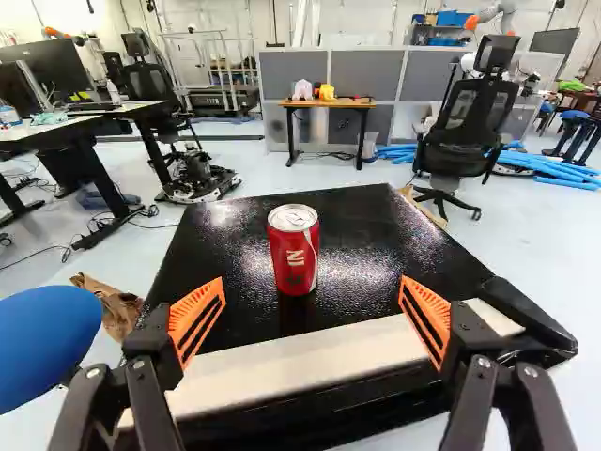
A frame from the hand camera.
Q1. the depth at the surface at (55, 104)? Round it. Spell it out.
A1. One hundred fifty centimetres

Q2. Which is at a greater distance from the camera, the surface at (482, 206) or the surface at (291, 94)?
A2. The surface at (291, 94)

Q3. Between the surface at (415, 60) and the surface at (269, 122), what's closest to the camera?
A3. The surface at (415, 60)

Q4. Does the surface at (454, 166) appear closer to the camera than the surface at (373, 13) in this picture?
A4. Yes

